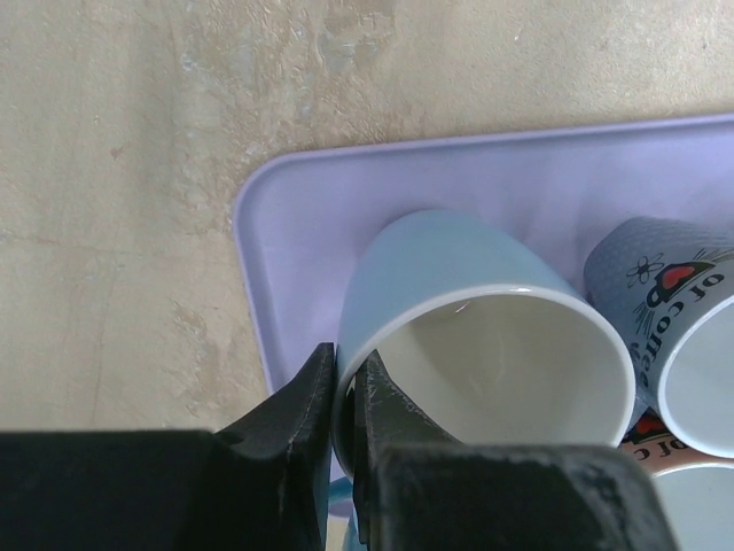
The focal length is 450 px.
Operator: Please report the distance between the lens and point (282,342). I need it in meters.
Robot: About 0.239 meters from the camera.
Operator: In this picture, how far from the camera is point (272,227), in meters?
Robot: Roughly 0.214 meters.
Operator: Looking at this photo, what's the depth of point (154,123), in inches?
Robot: Maybe 7.9 inches.
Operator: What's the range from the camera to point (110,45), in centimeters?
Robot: About 18.8 centimeters.
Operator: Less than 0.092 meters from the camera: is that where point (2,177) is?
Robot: no
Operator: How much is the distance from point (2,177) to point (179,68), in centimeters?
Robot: 10.6 centimeters
